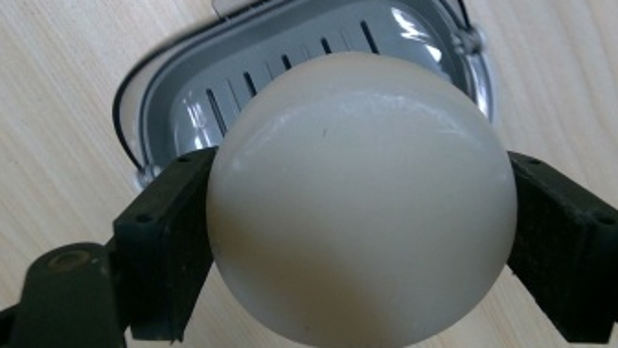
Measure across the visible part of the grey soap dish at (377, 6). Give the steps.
Physical span ≈ 16.2 cm
Opposite edges: (116, 95), (472, 29)
Span in pixels = √((472 − 116)² + (95 − 29)²) = 362 px
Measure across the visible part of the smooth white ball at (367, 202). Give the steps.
Physical span ≈ 6.3 cm
Opposite edges: (208, 202), (515, 202)
Span in pixels = 515 − 208 = 307 px
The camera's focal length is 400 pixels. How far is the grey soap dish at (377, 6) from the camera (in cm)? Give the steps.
Depth = focal length × physical span ÷ span in pixels = 400 × 16.2 ÷ 362 = 17.9 cm
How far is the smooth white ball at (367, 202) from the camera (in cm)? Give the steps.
Depth = focal length × physical span ÷ span in pixels = 400 × 6.3 ÷ 307 = 8.2 cm
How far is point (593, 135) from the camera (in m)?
0.191
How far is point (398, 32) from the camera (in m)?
0.176
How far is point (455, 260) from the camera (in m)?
0.080
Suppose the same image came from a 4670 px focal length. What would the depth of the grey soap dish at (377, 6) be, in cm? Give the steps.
Depth = focal length × physical span ÷ span in pixels = 4670 × 16.2 ÷ 362 = 209.0 cm
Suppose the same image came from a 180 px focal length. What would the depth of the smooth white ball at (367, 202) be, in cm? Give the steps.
Depth = focal length × physical span ÷ span in pixels = 180 × 6.3 ÷ 307 = 3.7 cm
